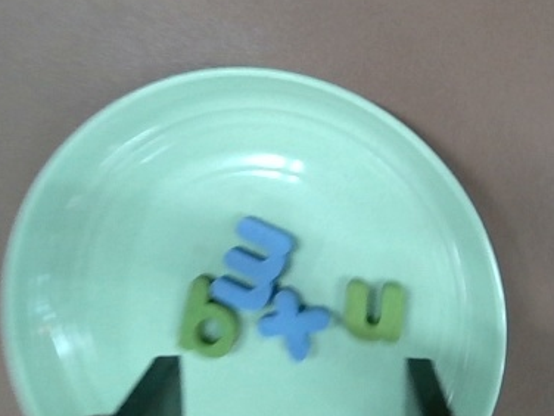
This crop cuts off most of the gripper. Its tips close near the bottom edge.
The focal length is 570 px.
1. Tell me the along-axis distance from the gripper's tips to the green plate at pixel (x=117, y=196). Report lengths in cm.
8.0
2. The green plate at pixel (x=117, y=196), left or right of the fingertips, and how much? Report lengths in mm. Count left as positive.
78
